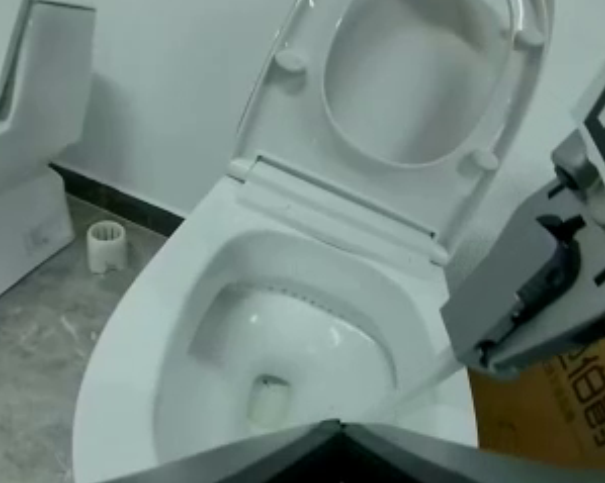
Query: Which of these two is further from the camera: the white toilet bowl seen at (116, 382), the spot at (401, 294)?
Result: The spot at (401, 294).
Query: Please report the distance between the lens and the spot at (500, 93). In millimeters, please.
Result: 367 millimeters.
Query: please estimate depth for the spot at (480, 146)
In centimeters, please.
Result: 39.8 centimeters.
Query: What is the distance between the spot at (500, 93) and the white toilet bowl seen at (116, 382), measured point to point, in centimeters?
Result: 54.1 centimeters.
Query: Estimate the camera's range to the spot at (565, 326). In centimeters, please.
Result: 12.6 centimeters.
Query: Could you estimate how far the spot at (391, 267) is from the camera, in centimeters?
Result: 42.5 centimeters.
